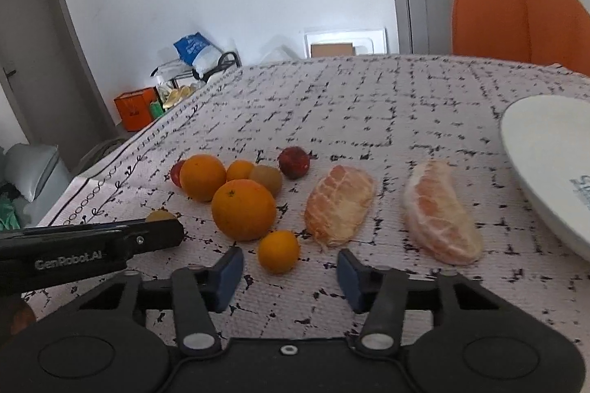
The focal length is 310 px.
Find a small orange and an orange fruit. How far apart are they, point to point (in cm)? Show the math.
Small orange: at (279, 250), depth ≈ 17.0 cm
Orange fruit: at (243, 207), depth ≈ 18.7 cm
Difference across the image ≈ 3.2 cm
Depth difference = 18.7 - 17.0 = 1.7 cm
Distance = √(difference across the image² + depth difference²) = √(3.2² + 1.7²) = 3.6 cm
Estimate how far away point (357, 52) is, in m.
1.58
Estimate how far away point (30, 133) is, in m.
1.76
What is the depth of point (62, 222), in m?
0.26
